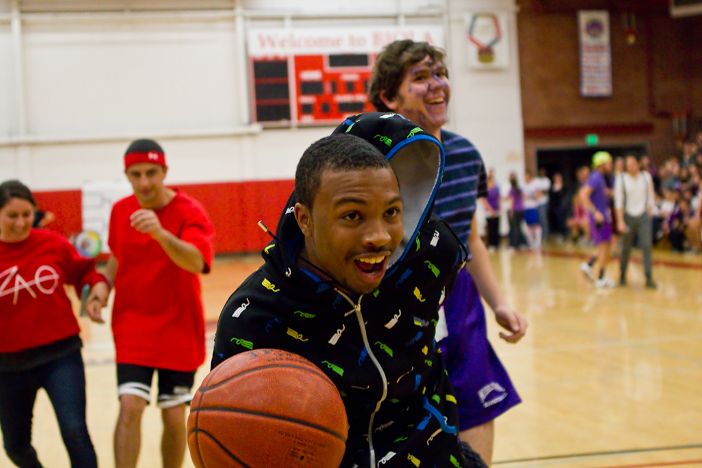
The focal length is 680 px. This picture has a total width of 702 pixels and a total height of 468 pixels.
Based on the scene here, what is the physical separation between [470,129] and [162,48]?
8040mm

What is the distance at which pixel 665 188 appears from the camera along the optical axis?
1472 cm

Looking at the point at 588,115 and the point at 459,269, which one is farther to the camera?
the point at 588,115

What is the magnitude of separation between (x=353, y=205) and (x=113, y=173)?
52.3ft

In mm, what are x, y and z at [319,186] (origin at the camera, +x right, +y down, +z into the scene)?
(-75, -111, 1597)

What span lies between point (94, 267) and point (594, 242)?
8.32m

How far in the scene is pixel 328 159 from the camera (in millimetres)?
1599

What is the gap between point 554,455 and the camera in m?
3.82

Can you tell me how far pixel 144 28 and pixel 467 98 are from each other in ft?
27.2

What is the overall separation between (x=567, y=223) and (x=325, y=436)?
17.0 m

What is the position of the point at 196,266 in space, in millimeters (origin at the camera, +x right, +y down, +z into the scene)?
(-754, 160, 3307)

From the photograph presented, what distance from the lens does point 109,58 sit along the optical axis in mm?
16250

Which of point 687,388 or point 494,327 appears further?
point 494,327

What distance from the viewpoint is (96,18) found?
16.2m

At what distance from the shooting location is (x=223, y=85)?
16688mm

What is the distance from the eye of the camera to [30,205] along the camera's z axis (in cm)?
330

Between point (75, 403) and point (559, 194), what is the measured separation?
1712 centimetres

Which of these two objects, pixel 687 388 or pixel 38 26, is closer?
pixel 687 388

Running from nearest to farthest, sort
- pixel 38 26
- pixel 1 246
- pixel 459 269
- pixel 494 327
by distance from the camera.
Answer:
pixel 459 269 < pixel 1 246 < pixel 494 327 < pixel 38 26

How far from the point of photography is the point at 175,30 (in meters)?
16.5

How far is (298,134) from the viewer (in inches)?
664

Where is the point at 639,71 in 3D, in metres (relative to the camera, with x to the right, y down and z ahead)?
(8.01, -4.51, 18.83)

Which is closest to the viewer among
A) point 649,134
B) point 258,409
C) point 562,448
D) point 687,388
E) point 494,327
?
point 258,409
